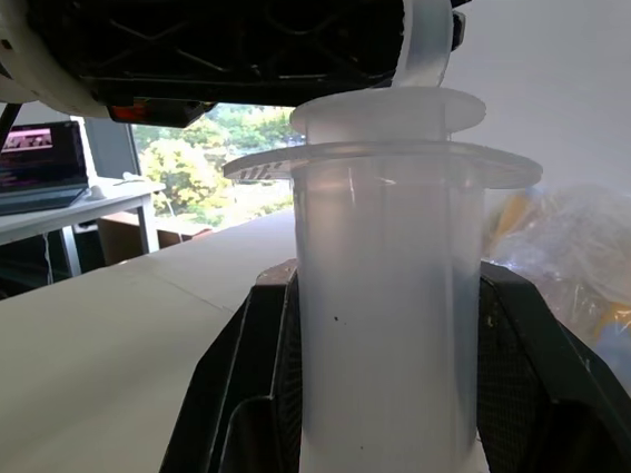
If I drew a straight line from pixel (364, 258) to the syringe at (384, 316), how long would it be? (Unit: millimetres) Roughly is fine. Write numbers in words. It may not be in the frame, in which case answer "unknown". ten millimetres
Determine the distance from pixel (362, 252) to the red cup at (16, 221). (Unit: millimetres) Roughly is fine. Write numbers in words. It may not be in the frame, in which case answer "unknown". unknown
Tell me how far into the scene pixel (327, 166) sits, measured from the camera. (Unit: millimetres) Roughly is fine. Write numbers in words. seventy-two millimetres
